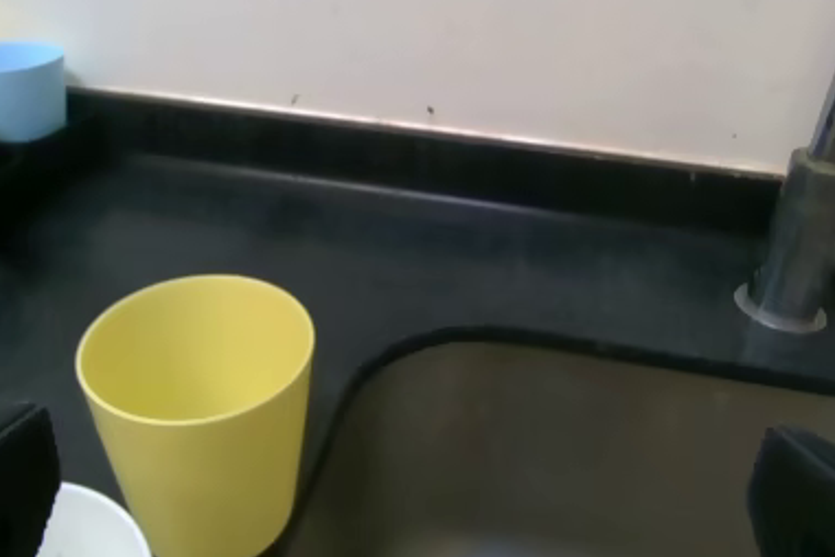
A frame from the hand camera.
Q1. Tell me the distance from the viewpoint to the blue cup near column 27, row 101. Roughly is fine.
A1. 18 in.

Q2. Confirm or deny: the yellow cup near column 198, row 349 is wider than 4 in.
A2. No.

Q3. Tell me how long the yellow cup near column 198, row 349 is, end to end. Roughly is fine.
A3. 4 in.

